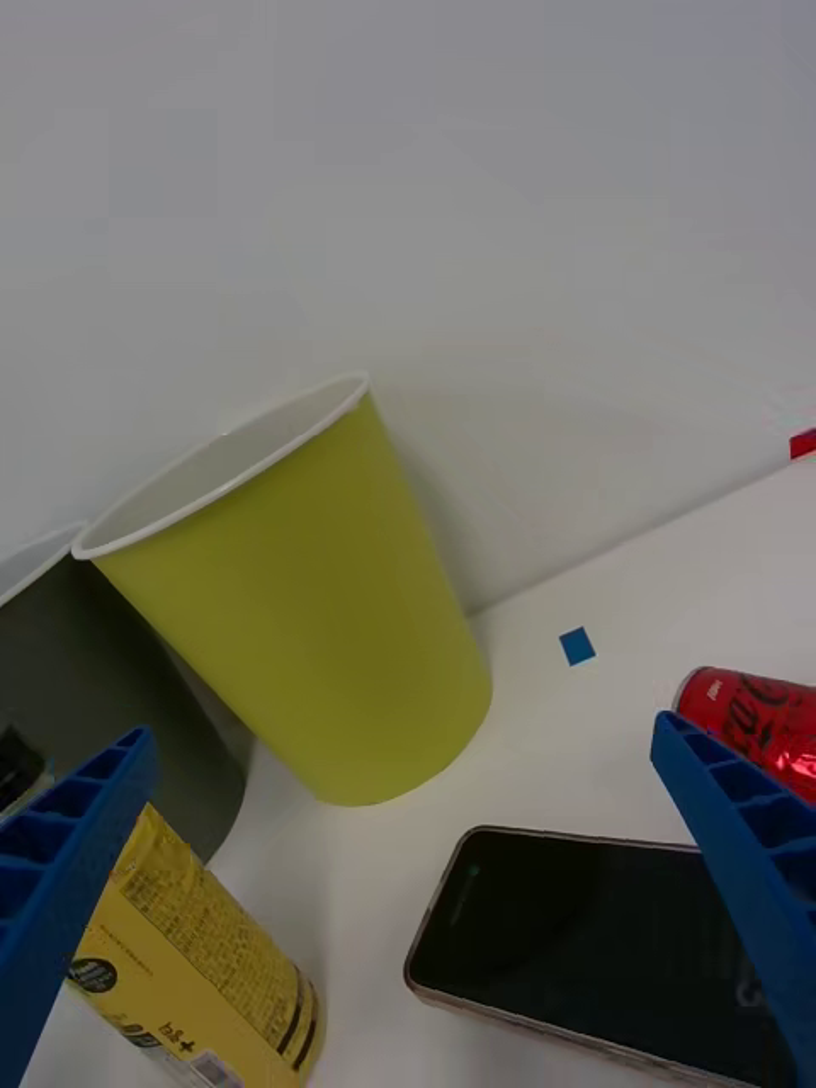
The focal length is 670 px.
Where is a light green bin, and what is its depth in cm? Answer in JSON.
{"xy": [306, 595], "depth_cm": 35.8}
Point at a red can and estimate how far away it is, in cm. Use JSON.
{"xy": [762, 718], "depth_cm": 28.4}
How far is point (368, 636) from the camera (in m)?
0.382
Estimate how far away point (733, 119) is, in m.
0.430
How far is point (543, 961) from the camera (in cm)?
25.1
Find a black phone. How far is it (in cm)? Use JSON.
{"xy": [595, 944], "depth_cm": 24.7}
